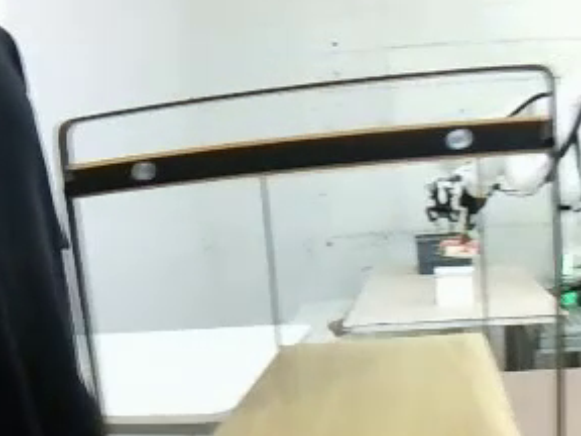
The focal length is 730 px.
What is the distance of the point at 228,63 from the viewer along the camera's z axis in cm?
346.4

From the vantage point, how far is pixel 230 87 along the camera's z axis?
3471mm

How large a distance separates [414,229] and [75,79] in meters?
1.759

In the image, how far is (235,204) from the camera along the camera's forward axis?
350.7cm

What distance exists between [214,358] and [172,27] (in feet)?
7.391

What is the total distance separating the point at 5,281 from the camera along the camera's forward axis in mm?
535

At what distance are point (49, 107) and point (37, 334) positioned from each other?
1.705m

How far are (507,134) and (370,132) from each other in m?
0.053

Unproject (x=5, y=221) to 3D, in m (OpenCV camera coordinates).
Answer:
(-0.227, -0.004, 0.552)

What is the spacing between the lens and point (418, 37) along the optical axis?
10.965 feet

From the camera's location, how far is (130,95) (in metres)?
2.750

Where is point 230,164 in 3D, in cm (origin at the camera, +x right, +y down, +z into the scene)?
(-2.4, -2.2, 29.7)

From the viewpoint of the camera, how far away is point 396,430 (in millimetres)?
429

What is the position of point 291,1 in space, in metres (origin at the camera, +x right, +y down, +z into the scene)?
(-0.002, -1.046, 3.409)

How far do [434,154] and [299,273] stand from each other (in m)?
3.225

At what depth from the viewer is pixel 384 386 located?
0.528 m

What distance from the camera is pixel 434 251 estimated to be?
8.242 ft
